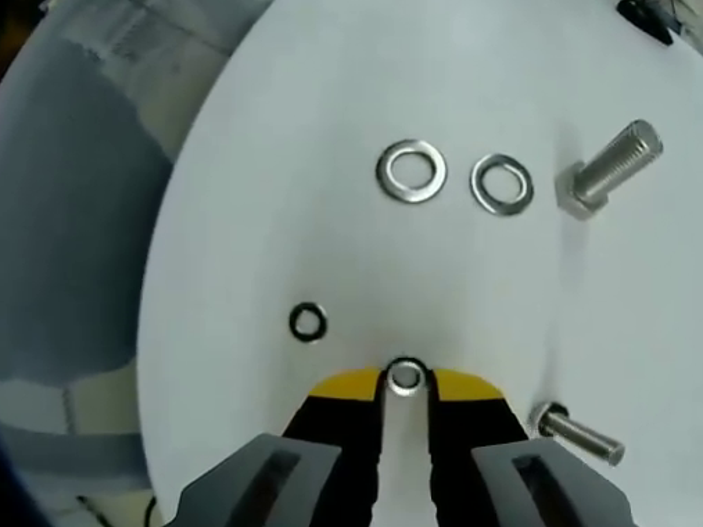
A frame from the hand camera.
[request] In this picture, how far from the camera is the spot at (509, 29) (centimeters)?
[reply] Around 15.5 centimeters.
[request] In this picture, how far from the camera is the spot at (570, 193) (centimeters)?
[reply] Around 12.0 centimeters.
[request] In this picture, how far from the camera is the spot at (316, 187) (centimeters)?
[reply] Around 14.9 centimeters.
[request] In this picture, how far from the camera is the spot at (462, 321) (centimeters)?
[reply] Around 12.7 centimeters.
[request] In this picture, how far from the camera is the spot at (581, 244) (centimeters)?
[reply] Around 12.2 centimeters.
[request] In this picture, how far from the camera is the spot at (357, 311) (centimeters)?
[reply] Around 13.5 centimeters.
